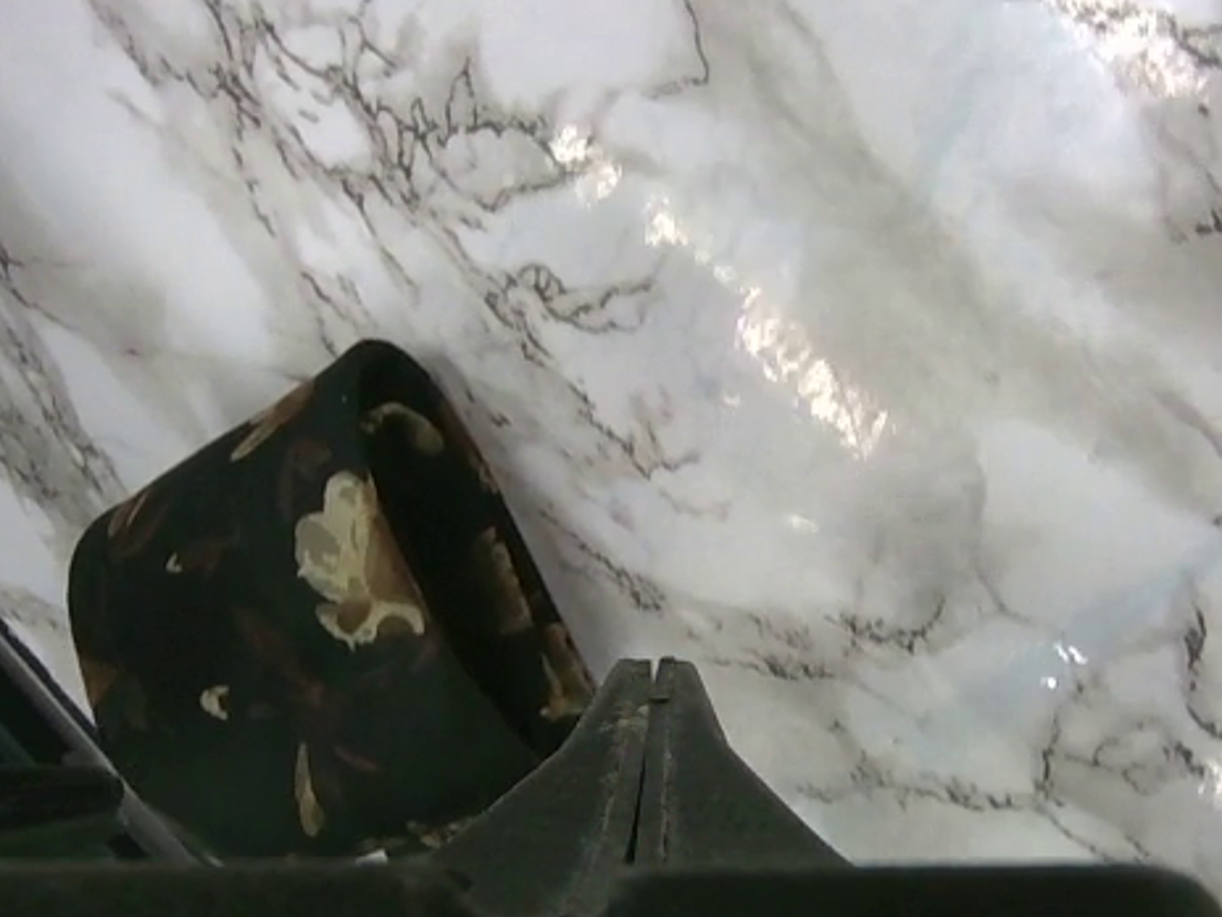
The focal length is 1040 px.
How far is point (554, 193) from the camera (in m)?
0.187
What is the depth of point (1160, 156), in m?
0.147
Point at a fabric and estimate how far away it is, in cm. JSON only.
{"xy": [327, 652], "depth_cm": 17.4}
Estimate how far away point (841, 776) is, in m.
0.199
